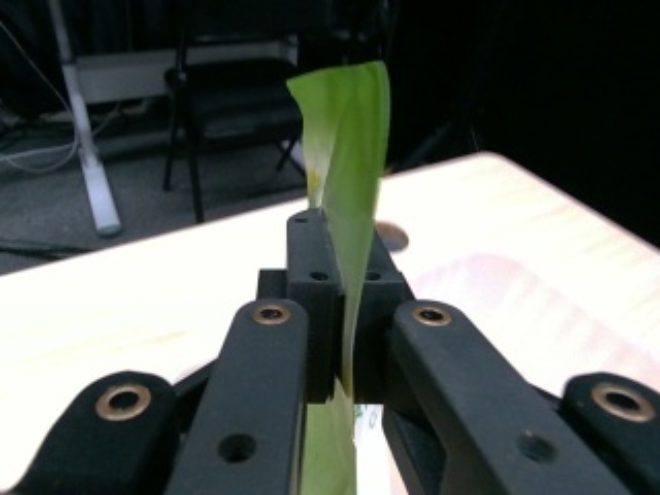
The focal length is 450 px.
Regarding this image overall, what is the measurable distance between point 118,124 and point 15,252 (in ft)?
2.63

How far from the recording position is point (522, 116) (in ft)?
3.80

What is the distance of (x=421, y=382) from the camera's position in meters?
0.07

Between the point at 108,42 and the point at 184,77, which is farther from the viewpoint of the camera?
the point at 108,42

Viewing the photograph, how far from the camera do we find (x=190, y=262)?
0.38m

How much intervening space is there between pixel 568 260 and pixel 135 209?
4.302 feet

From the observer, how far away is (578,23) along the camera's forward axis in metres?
0.98

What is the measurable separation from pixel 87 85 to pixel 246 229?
1.27 m

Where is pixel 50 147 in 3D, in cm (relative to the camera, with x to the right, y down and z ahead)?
(-108.2, -38.8, 164.4)

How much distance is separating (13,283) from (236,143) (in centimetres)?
79.9

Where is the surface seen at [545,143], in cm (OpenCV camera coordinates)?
(51.4, -25.0, 111.3)

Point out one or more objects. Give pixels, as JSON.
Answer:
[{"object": "thin green film", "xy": [349, 174]}]

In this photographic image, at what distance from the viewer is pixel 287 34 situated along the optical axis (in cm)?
100.8

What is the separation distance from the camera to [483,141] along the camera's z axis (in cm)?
129.3

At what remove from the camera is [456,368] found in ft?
0.21

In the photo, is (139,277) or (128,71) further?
(128,71)

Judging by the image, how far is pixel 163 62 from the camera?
1.44 meters

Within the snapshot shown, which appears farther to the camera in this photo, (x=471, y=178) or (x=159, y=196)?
(x=159, y=196)
